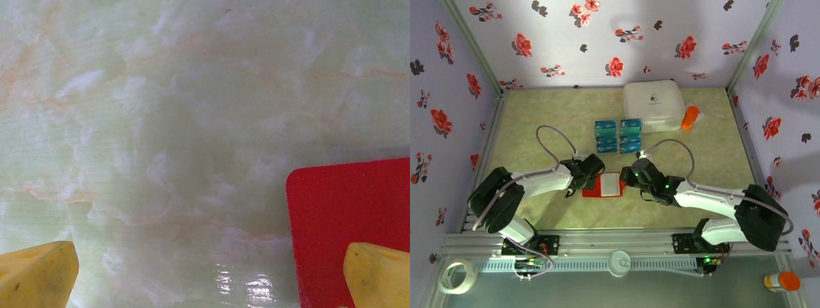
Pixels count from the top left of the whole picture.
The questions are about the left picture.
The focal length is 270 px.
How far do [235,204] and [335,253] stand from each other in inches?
1.63

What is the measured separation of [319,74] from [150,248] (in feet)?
0.348

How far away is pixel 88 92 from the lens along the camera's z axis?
137 millimetres

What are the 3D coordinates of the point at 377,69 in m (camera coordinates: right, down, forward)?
(0.065, -0.032, 0.100)

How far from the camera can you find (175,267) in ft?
0.403

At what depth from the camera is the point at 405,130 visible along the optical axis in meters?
0.097

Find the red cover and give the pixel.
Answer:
(358, 211)

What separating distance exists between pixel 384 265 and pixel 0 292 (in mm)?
96

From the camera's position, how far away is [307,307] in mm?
97

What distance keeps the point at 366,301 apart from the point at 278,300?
0.121 ft

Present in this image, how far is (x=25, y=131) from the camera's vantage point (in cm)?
14.9

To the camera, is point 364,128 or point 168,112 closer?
point 364,128

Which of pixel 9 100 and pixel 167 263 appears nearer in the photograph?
pixel 167 263

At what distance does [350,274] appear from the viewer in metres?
0.090

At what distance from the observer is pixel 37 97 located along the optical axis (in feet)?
0.480

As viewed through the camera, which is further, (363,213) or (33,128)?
(33,128)

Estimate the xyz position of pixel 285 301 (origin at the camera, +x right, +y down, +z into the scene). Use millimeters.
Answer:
(33, 60, 109)

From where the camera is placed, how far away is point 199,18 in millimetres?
120
